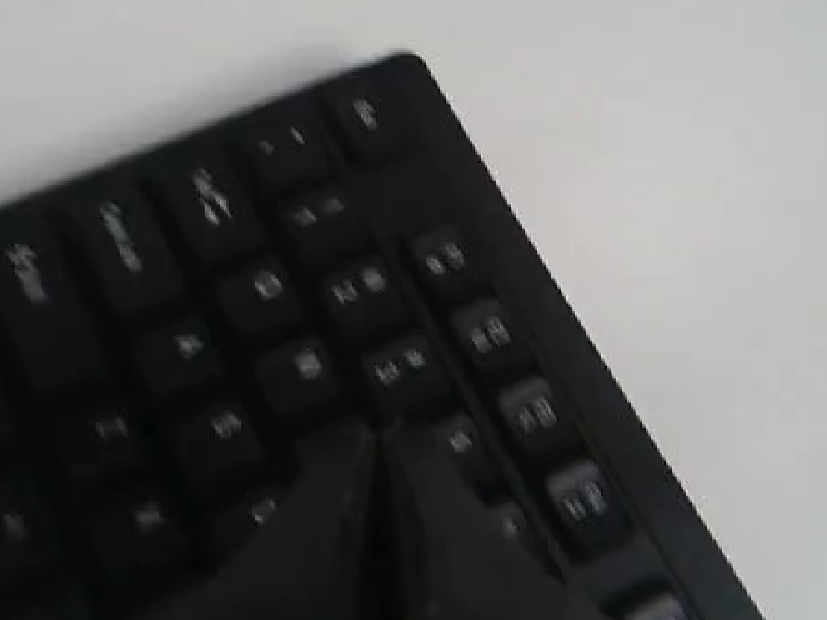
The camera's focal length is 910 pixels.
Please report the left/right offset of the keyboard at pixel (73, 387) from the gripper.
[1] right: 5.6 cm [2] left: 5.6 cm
[2]
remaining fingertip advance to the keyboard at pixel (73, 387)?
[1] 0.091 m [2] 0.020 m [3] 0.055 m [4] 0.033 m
[3]
